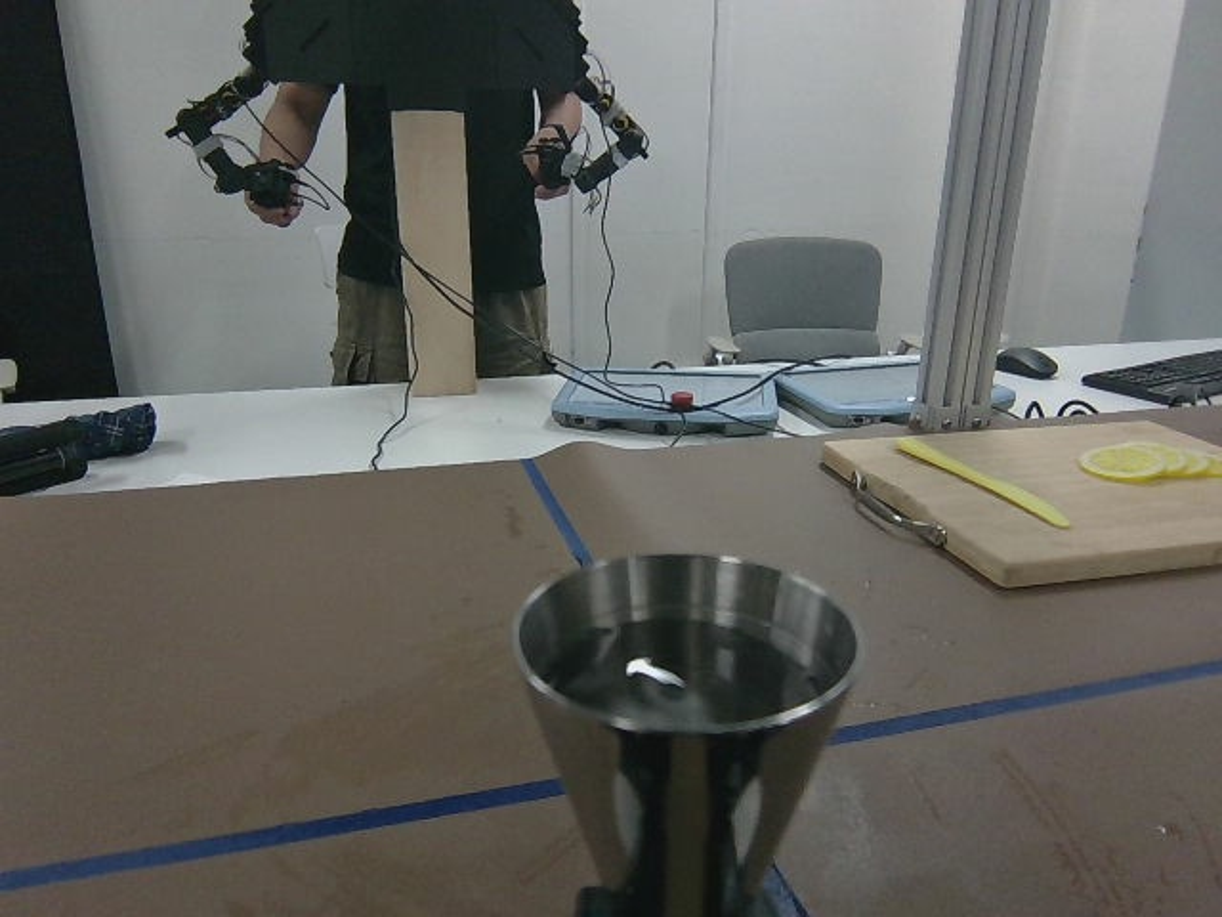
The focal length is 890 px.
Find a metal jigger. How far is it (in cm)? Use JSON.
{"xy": [707, 774], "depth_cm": 17.8}
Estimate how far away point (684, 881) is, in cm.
18.8
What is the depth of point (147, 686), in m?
0.42
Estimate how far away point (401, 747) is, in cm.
38.0
